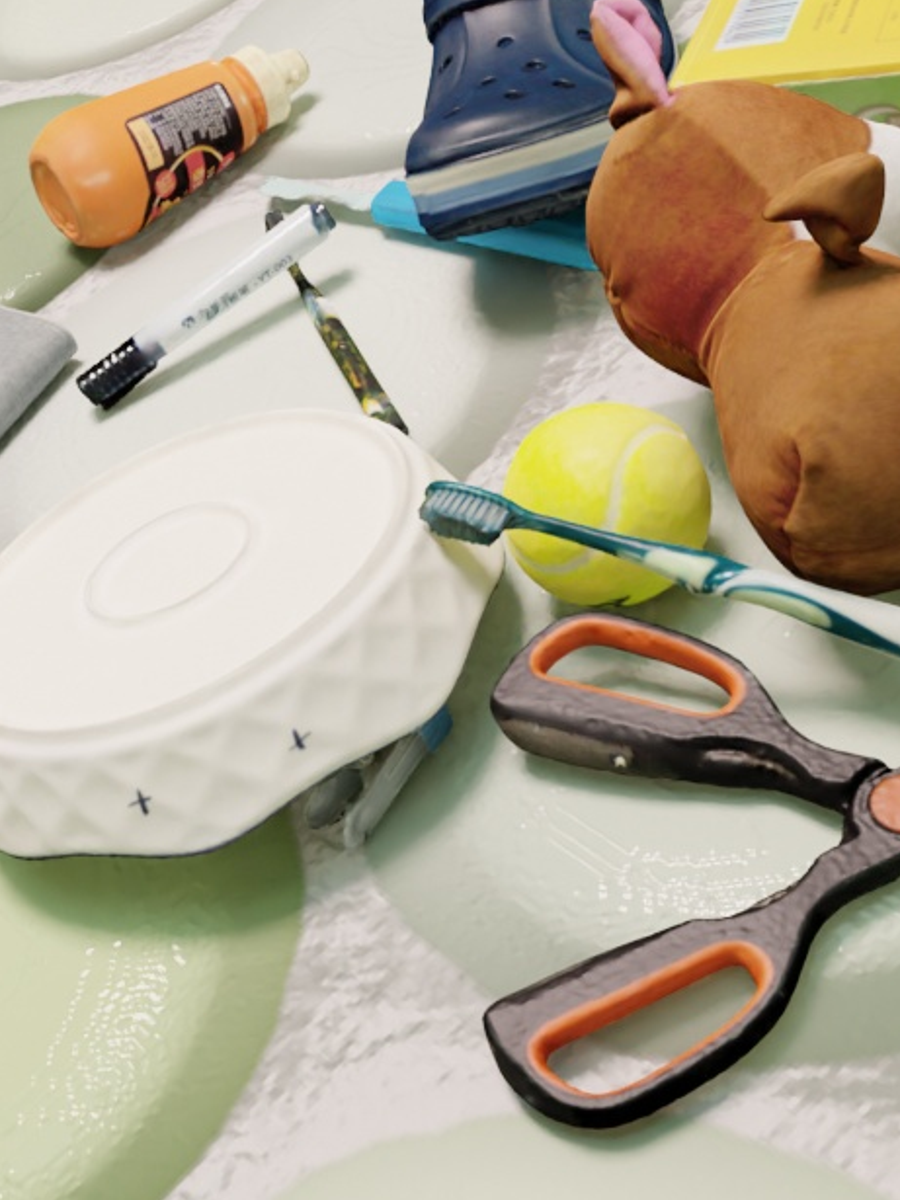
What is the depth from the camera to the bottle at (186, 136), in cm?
87.6
